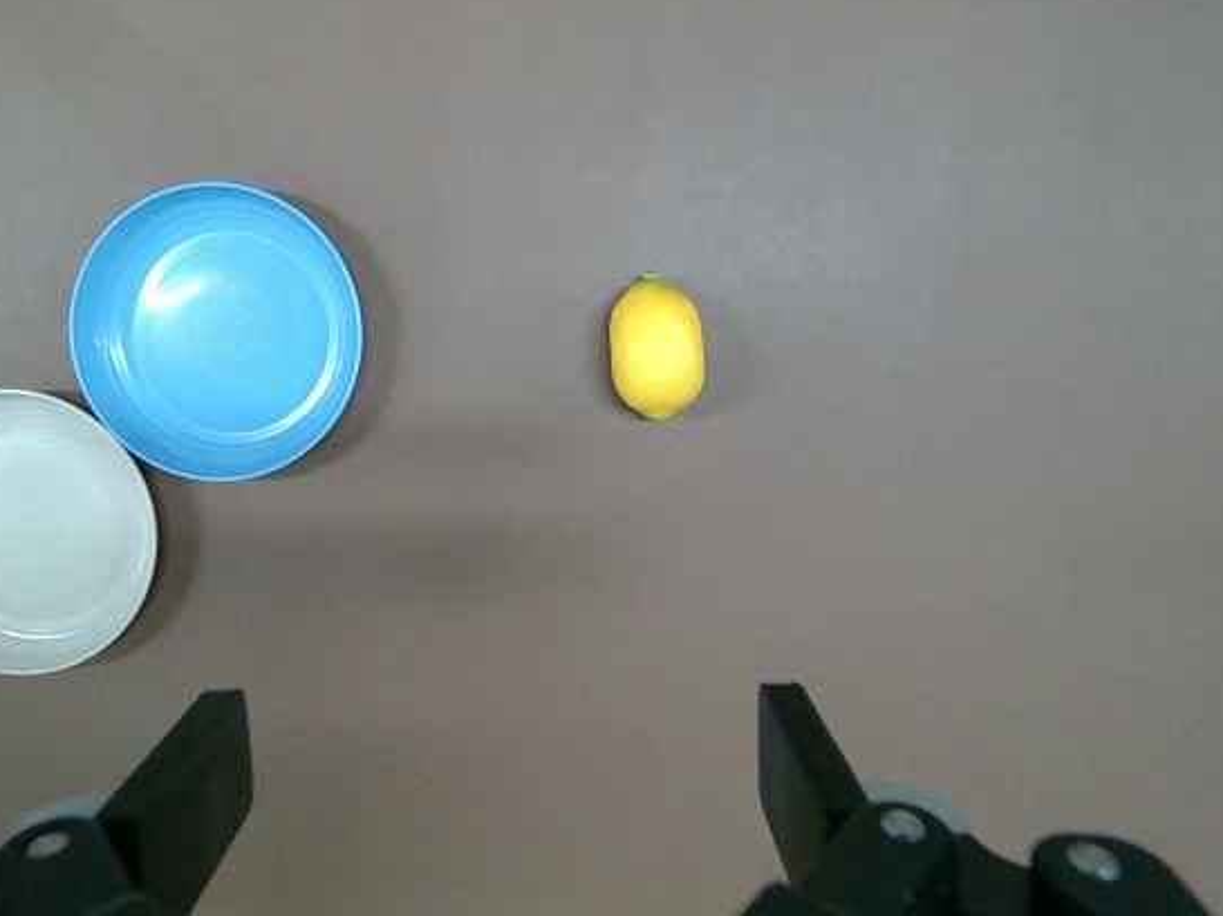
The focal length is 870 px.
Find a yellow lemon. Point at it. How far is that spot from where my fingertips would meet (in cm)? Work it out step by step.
Where the fingertips would meet: pixel (506, 697), depth ~ 16.4 cm
Yellow lemon: pixel (659, 348), depth ~ 52.1 cm
Ahead = object depth - fingertip depth = 52.1 - 16.4 = 35.7 cm
Right of the fingertips ~ 6.8 cm
Down from the fingertips ~ -8.0 cm
Straight-line distance = sqrt(ahead**2 + right**2 + down**2) = sqrt(35.7**2 + 6.8**2 + (-8.0)**2) = 37.2 cm
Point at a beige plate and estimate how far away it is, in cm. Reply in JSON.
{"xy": [12, 534], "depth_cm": 59.4}
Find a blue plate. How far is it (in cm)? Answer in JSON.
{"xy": [216, 332], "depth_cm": 58.1}
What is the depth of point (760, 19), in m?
0.559
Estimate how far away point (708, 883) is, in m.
0.595
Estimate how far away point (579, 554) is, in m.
0.587
